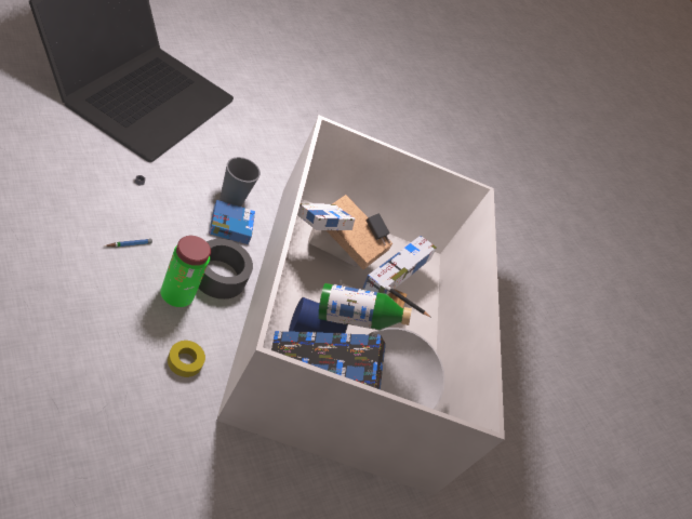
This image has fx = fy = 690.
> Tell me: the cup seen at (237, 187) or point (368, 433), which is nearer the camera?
point (368, 433)
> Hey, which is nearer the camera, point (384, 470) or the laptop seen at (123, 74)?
point (384, 470)
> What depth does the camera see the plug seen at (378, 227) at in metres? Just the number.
1.40
